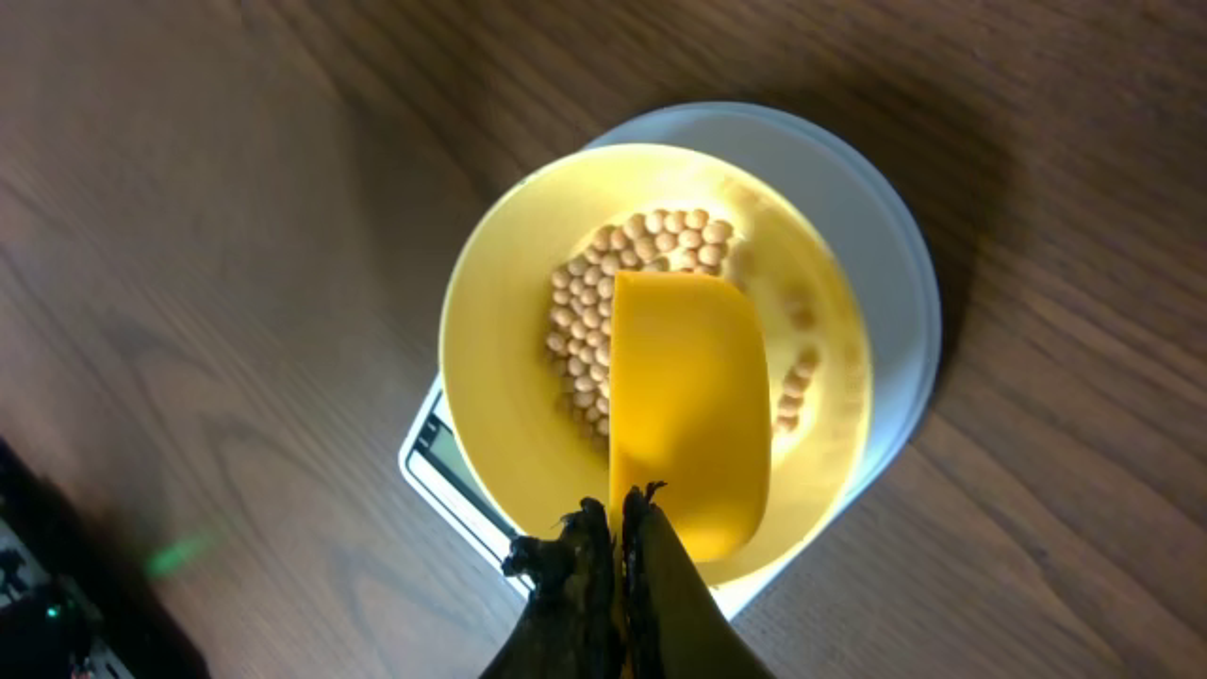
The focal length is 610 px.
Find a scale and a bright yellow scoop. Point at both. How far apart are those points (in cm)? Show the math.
Scale: pixel (768, 142), depth ≈ 18.1 cm
Bright yellow scoop: pixel (689, 359), depth ≈ 12.1 cm
Offset across the image ≈ 7.0 cm
Depth offset = 18.1 - 12.1 = 6.0 cm
Straight-line distance = sqrt(offset across the image^2 + depth offset^2) = sqrt(7.0^2 + 6.0^2) = 9.2 cm
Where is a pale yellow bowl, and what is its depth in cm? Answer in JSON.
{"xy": [538, 468], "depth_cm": 19.6}
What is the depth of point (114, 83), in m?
0.352
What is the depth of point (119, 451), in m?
0.405
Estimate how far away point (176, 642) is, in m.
0.414
